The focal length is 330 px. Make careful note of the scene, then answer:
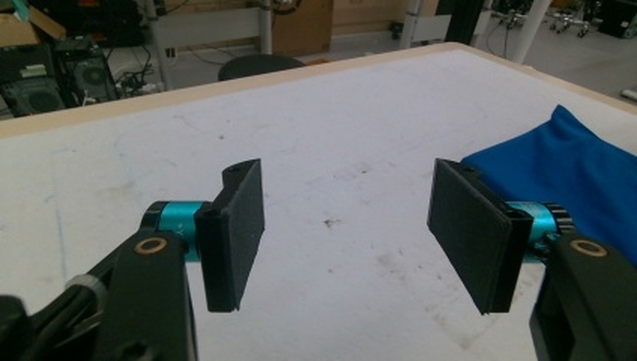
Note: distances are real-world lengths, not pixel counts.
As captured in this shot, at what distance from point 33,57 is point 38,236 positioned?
1427 mm

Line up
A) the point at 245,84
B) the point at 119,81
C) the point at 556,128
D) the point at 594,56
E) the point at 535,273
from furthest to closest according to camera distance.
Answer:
1. the point at 594,56
2. the point at 119,81
3. the point at 245,84
4. the point at 556,128
5. the point at 535,273

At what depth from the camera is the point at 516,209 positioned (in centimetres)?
7.6

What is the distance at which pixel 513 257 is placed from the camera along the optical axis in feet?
0.241

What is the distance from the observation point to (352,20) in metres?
2.711

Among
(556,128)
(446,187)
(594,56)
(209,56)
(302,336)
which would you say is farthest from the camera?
(594,56)

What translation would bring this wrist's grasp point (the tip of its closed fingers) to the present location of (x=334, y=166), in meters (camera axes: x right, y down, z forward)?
(0.005, -0.016, 0.200)

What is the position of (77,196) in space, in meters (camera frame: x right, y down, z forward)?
(-0.194, 0.013, 0.260)

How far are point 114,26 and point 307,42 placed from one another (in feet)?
3.996

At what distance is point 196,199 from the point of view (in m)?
0.266

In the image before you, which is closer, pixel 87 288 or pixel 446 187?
pixel 87 288

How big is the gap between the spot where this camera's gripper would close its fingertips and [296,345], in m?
0.117

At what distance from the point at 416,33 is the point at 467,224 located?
2.214 metres

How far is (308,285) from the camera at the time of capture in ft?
0.696

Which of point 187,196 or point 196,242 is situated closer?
point 196,242

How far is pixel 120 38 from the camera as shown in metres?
1.988

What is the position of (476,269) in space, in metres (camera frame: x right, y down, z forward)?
(0.040, 0.023, 0.083)

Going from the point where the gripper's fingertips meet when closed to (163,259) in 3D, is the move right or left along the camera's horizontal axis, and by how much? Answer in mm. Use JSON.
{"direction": "left", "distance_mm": 40}

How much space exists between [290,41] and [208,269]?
2433 millimetres

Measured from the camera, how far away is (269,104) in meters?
0.399

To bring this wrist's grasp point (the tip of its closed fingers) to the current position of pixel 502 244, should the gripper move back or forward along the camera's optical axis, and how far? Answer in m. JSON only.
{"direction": "back", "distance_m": 0.038}

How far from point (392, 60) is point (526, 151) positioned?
0.280 meters

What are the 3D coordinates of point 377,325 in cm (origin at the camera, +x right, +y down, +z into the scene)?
(3.5, 8.7, 19.4)

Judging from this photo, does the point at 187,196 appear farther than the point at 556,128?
No

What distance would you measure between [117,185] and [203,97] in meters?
0.173

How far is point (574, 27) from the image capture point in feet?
11.824

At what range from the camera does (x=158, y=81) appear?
1.726 m
